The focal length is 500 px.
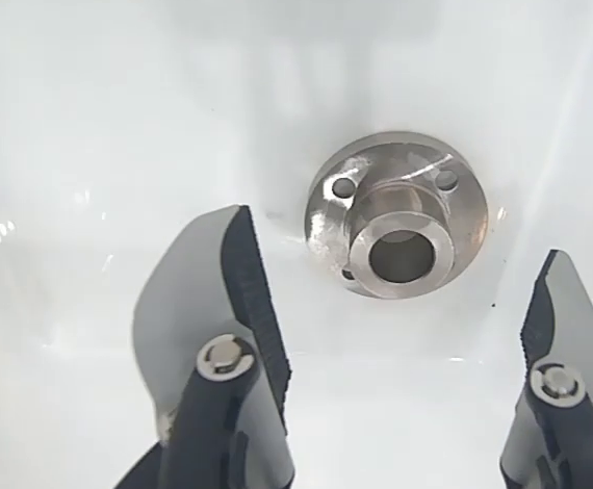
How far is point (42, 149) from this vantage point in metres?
0.155

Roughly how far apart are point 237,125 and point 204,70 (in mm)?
16

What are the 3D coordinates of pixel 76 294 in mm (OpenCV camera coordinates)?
(-74, 17, 184)

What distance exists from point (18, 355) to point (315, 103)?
148 mm

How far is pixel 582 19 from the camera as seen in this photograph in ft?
0.391

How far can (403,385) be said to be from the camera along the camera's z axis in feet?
0.657

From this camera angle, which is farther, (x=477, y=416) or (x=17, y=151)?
(x=477, y=416)

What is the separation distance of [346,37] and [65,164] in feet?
0.292

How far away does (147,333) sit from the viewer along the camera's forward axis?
0.100 meters

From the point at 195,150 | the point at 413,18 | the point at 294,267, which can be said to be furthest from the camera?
the point at 294,267

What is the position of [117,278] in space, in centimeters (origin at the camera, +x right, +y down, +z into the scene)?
(-5.9, 1.1, 17.8)

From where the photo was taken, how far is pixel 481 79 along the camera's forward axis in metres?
0.131

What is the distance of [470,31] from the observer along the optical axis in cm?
12.4

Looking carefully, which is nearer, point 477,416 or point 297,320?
point 297,320

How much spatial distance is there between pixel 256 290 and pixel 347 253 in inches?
1.43

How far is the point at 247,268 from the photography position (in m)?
0.115

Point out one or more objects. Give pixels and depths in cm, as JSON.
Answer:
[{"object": "metal flange", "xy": [395, 229], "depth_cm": 13.4}]

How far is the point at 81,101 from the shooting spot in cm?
14.6
